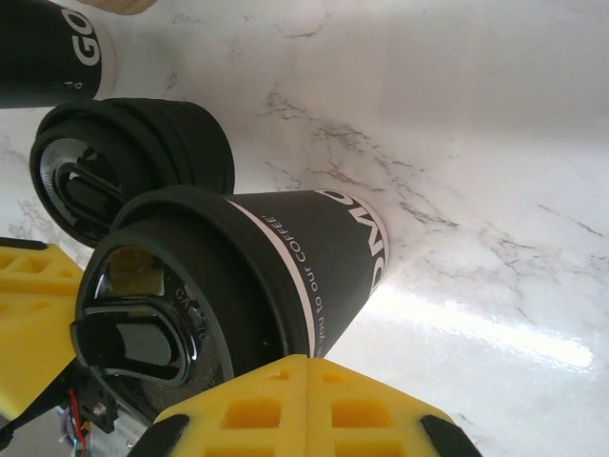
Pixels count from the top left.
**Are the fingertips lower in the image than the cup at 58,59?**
Yes.

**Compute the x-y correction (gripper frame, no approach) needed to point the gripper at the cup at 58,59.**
Left 6.4 in; up 2.9 in.

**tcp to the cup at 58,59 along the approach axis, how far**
7.6 in.

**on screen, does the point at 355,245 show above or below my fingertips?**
Above.

